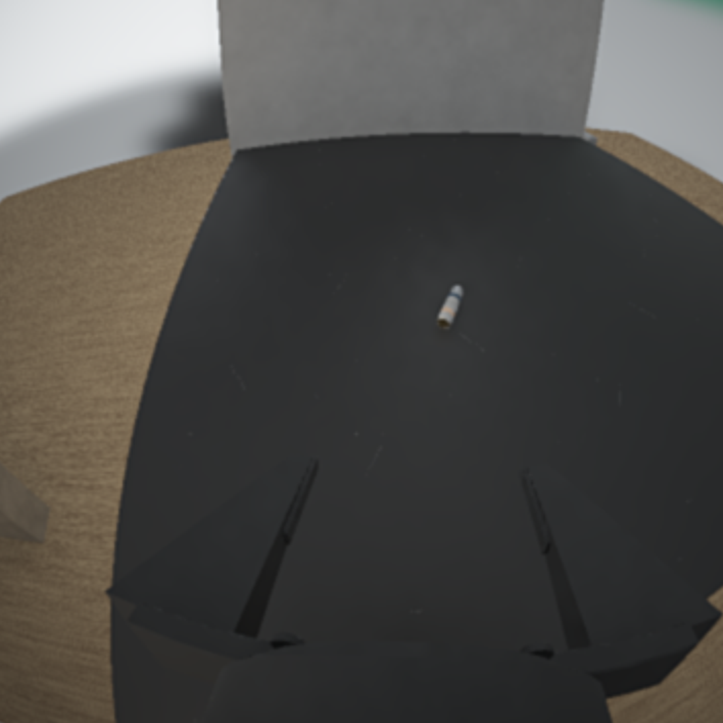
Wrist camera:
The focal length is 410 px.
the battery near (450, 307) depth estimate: 30.4 centimetres
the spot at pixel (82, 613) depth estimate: 86.5 centimetres
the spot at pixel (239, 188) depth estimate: 52.9 centimetres
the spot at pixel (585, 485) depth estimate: 20.2 centimetres
